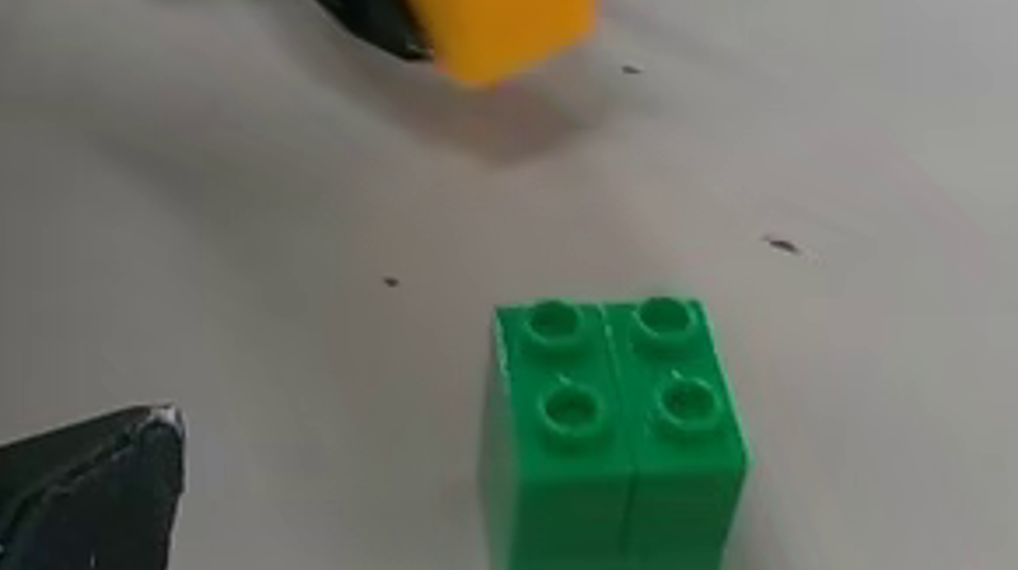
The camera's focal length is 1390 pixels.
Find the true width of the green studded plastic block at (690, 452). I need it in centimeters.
approx. 1.4 centimetres
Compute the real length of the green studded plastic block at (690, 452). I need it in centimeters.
approx. 3.6 centimetres
